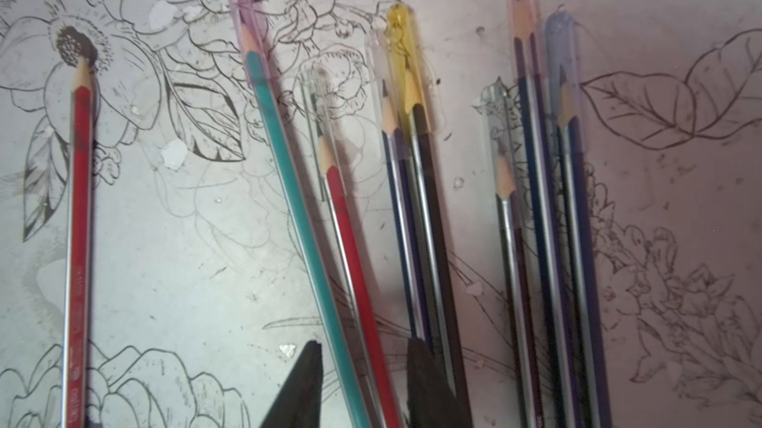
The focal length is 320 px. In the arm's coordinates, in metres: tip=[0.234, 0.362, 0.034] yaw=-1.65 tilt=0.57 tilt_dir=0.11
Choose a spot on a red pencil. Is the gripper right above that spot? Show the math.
Red pencil: at (83, 89)
Going straight down, the gripper lands at: (371, 332)
Error right in the picture ≈ -0.123 m
Error up in the picture ≈ 0.089 m
Picture right, in the arm's axes = (cos(yaw), sin(yaw)) = (cos(-1.65), sin(-1.65)) = (-0.079, -0.997)
Picture up, in the arm's axes = (-sin(yaw), cos(yaw)) = (0.997, -0.079)
Move = error right × picture right + error up × picture up = -0.123 × (-0.079, -0.997) + 0.089 × (0.997, -0.079) = (0.098, 0.116) m
Goal = tip + move = (0.234, 0.362) + (0.098, 0.116) = (0.332, 0.478) m
Distance to move = √(0.098² + 0.116²) = 0.152 m
Lined up (within 0.02 m)? 0.152 ≥ 0.02, so no
